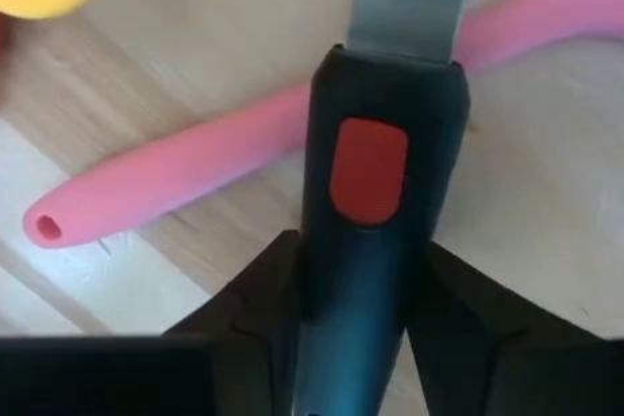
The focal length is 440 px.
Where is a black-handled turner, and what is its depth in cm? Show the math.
Position in the image: (381, 187)
Opposite edges: (305, 165), (449, 177)
Apparent span = √((449 − 305)² + (177 − 165)²) = 144 px
Physical span ≈ 2.5 cm
Distance = focal length × physical span / apparent span = 440 × 2.5 / 144 = 7.6 cm
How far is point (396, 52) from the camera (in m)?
0.073
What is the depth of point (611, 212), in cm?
10.0
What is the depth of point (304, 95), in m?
0.096
